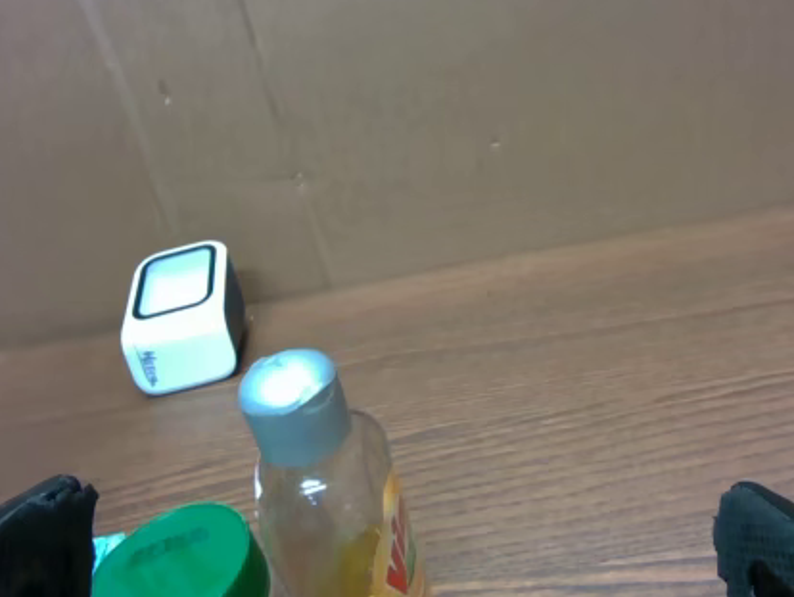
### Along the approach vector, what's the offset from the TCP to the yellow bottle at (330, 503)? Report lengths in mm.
Around 75 mm to go.

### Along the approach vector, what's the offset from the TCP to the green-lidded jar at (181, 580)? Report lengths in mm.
Around 93 mm to go.

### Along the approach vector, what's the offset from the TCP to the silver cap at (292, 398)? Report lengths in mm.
Around 80 mm to go.

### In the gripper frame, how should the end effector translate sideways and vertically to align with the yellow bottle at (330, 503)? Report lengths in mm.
Move the gripper 28 mm left and 71 mm down.

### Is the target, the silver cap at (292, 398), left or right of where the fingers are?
Left, judging by the image.

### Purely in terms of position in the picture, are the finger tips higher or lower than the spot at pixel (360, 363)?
The finger tips are lower in the picture.

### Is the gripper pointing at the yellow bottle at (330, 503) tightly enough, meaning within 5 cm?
nope

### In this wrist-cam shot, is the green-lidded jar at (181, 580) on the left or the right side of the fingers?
Easy: left.

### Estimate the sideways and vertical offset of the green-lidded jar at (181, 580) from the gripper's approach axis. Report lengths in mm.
Shift 91 mm left and 128 mm down.

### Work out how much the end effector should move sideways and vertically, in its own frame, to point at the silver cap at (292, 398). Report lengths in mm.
The alignment correction needed for the silver cap at (292, 398) in the gripper frame is 38 mm left and 35 mm down.

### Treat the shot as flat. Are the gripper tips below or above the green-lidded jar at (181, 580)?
The gripper tips appear above the green-lidded jar at (181, 580) in the shot.

